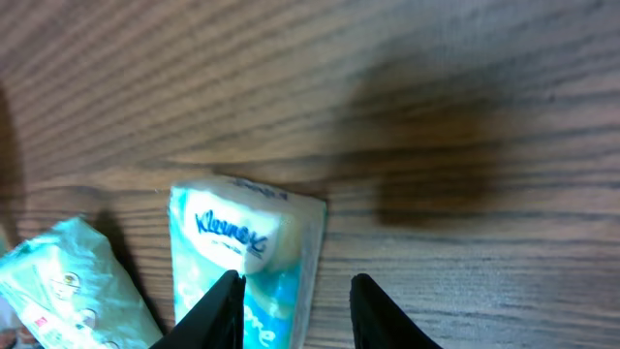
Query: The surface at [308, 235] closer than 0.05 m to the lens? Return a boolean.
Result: False
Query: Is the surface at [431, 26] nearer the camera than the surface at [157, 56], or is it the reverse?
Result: The surface at [431, 26], it seems.
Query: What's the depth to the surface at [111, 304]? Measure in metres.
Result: About 0.151 m from the camera.
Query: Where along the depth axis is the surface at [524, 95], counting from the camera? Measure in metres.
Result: It's roughly 0.090 m from the lens.
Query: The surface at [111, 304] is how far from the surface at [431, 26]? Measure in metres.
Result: About 0.180 m, straight-line.
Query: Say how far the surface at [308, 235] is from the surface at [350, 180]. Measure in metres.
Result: I'd say 0.025 m.
